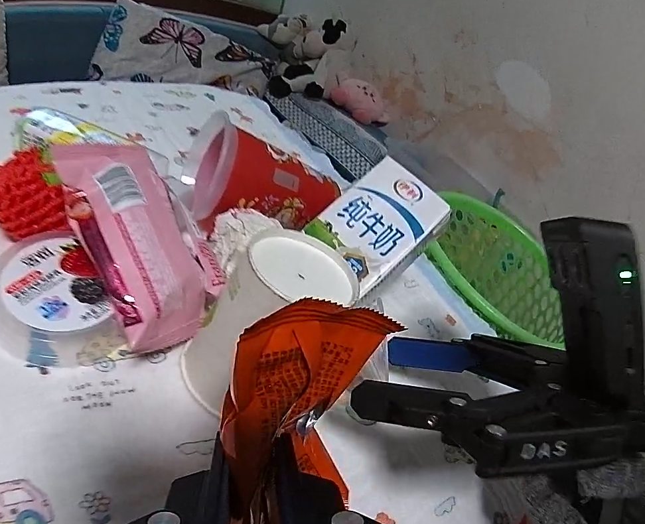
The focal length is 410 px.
camera distance difference the green basket at (495, 262) vs the orange wrapper at (296, 375) (cm): 50.3
spatial distance the green basket at (495, 262) to the orange wrapper at (296, 375) (cm): 58.0
real distance the surface at (484, 432) to the surface at (23, 189) (cm): 26.6
which nearer the surface at (567, 219) or the surface at (491, 493): surface at (567, 219)
